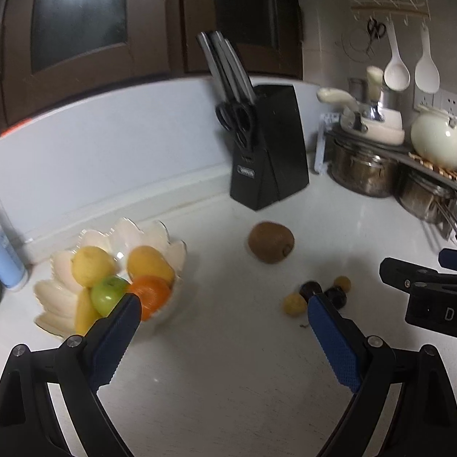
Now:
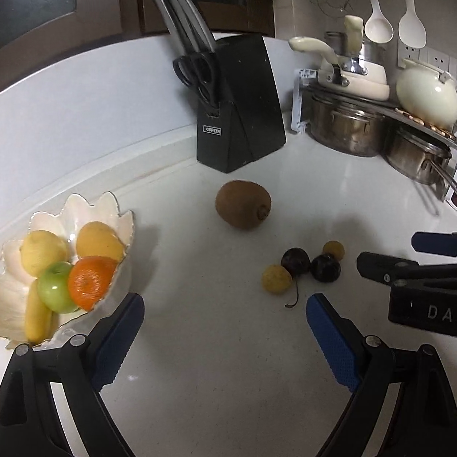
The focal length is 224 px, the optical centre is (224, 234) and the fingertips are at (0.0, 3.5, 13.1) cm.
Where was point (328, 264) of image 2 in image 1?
[337, 295]
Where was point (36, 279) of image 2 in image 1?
[85, 288]
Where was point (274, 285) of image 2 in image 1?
[292, 309]
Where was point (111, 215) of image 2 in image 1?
[160, 241]
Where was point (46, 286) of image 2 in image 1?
[100, 295]
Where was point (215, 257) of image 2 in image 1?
[245, 284]
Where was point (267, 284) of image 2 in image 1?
[286, 308]
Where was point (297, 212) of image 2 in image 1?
[316, 249]
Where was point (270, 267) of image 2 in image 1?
[290, 294]
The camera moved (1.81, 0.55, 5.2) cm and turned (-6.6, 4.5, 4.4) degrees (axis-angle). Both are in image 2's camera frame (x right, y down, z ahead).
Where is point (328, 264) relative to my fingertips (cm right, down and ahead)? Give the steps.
Match in image 1: (337, 295)
Lens distortion: too large to triangulate
Estimated depth ~ 18.9 cm
Right of the camera ~ 9.7 cm
Down from the camera ~ 2.8 cm
Offset = (right, down, depth) - fingertips = (9.7, 2.8, 18.9) - (0.0, 3.5, 13.1) = (9.7, -0.7, 5.8) cm
Between the fingers? no
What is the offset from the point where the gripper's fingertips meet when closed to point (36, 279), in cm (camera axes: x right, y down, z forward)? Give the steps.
Match in image 1: (85, 288)
Lens distortion: too large to triangulate
Estimated depth ~ 17.9 cm
Right of the camera ~ -20.8 cm
Down from the camera ~ 5.0 cm
Offset = (right, down, depth) - fingertips = (-20.8, 5.0, 17.9) - (0.0, 3.5, 13.1) = (-20.8, 1.5, 4.8) cm
Between the fingers? no
